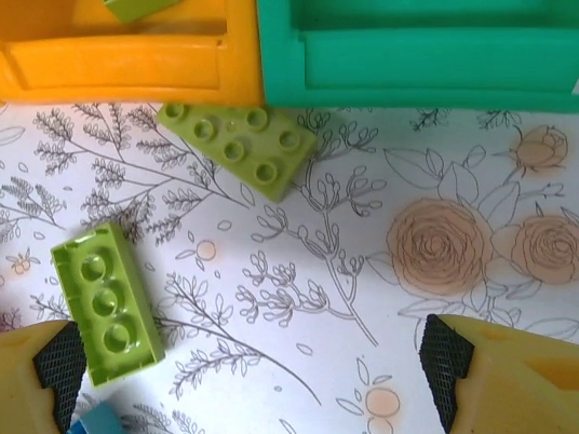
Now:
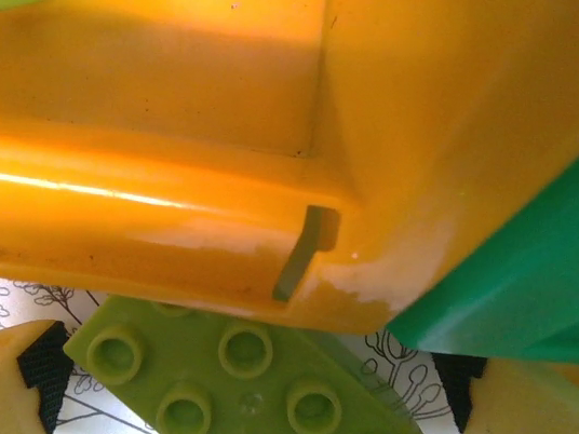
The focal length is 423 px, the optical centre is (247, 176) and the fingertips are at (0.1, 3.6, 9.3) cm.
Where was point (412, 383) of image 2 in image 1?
[325, 140]
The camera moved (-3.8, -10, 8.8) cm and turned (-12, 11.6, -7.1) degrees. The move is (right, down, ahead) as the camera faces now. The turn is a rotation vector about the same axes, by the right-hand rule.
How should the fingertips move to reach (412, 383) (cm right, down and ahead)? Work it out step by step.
Match in image 1: (325, 140)
Lens distortion: small
Without the rotation = (325, 140) rotated by (12, -11.6, 7.1) degrees = (249, 54)
Parallax in y = 54 − 383 = -329 px
Pixels from centre = 54 − 176 = -122 px
Depth = (focal length × move down − pixels from centre × move ahead) / parallax = (423 × (-10) − (-122) × 8.8) / (-329) = (-4230 − (-1073.6)) / (-329) = -3156.4 / (-329) = 9.6 cm
Right of the camera = (x − centre x) × depth / focal length = (412 − 247) × 9.6 / 423 = 3.7 cm
Down from the camera = (y − centre y) × depth / focal length = (383 − 176) × 9.6 / 423 = 4.7 cm
From the fingertips = (right, down, depth) − fingertips = (3.7, 4.7, 9.6) − (0.1, 3.6, 9.3) = (3.6, 1.1, 0.3) cm
Between the fingers? maybe
